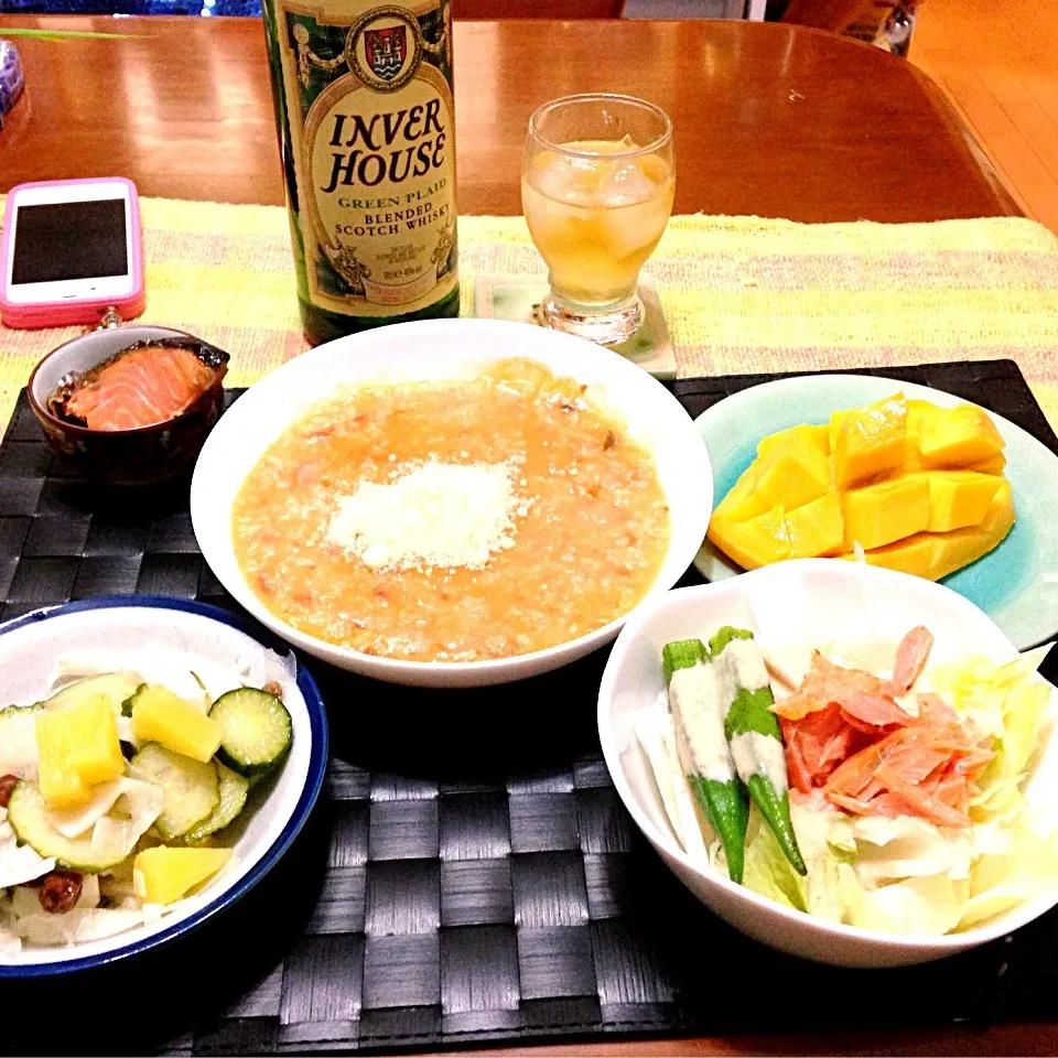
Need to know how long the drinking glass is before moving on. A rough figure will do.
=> 11 centimetres
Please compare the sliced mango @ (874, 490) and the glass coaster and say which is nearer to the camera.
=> the sliced mango
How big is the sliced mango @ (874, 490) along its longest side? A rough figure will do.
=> 11 centimetres
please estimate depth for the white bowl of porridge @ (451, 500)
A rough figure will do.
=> 64 centimetres
